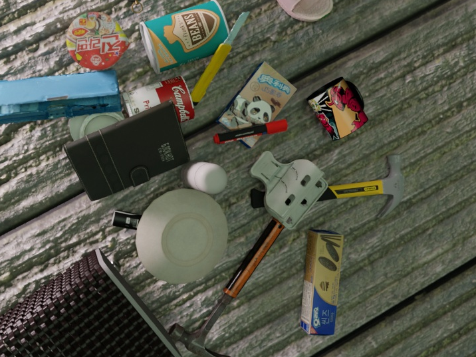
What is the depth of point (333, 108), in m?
1.175
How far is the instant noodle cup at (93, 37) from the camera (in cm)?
110.9
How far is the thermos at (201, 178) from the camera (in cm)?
109.4
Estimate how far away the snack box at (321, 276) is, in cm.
122.9
